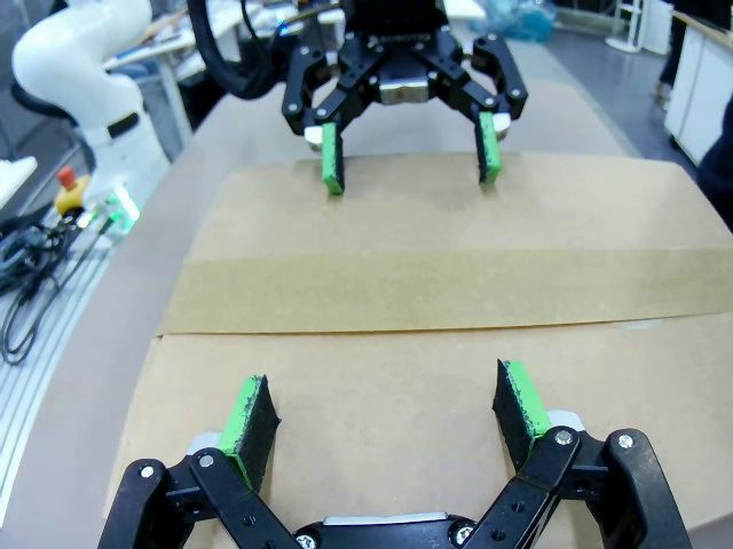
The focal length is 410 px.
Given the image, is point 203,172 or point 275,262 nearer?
point 275,262

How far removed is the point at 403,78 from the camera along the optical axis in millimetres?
243

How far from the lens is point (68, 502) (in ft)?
0.700

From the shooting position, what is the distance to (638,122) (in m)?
2.060

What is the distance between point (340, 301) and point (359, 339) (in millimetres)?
22

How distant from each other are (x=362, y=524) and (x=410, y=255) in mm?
137

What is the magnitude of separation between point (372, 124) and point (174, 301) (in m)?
0.417

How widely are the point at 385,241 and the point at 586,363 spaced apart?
0.110 m

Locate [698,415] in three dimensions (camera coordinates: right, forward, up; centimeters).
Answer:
(13.3, 12.4, -5.3)

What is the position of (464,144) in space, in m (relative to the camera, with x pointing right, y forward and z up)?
(0.117, 0.478, 0.168)

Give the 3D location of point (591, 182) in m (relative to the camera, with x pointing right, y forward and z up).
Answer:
(0.144, 0.237, 0.065)

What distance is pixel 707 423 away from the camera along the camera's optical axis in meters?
0.121

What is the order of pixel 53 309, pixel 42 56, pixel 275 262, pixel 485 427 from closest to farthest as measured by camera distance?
pixel 485 427 → pixel 275 262 → pixel 42 56 → pixel 53 309

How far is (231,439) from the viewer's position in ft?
0.346

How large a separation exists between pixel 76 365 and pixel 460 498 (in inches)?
13.04

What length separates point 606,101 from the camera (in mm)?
2250

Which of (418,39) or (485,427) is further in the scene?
(418,39)

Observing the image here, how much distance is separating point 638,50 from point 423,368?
478.0cm

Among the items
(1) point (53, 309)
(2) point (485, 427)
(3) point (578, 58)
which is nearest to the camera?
(2) point (485, 427)

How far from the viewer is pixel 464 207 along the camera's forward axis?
223 millimetres

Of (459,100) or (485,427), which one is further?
(459,100)

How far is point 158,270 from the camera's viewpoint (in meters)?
0.366

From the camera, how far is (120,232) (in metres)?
0.593
